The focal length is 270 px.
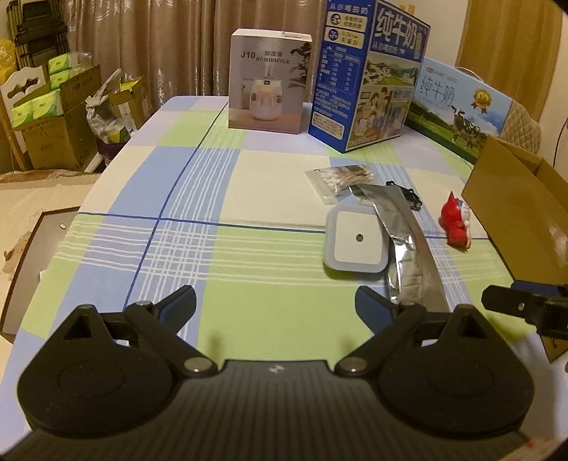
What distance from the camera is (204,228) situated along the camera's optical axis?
0.286 m

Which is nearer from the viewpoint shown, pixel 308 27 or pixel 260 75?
pixel 260 75

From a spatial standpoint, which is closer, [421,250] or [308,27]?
[421,250]

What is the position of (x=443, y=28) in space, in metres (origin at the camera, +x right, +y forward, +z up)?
(0.525, 0.531, 0.615)

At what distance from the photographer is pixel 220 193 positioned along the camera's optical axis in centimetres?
33.1

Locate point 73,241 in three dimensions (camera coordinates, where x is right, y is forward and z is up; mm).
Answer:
(-239, 246, -20)

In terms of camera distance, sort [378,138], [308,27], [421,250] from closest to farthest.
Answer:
[421,250]
[378,138]
[308,27]

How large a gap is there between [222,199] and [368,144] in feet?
1.024

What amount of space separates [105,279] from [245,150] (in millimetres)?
288

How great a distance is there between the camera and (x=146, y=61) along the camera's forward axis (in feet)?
3.985

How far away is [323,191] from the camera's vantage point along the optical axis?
13.75 inches

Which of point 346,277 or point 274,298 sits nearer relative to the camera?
point 274,298

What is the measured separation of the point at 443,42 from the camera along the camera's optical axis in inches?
21.87

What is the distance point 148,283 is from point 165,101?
1502mm

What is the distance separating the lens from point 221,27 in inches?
42.33

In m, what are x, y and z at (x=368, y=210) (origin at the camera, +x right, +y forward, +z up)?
(0.092, 0.253, 0.014)

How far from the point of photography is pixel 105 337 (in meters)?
0.065

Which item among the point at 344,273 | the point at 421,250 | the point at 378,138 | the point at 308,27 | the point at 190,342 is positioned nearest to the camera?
the point at 190,342

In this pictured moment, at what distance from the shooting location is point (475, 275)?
267 mm

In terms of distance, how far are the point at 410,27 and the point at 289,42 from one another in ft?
0.747

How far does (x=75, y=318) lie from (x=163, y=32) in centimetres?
159.2

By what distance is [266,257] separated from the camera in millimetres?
266

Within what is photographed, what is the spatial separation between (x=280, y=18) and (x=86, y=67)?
1.018 metres
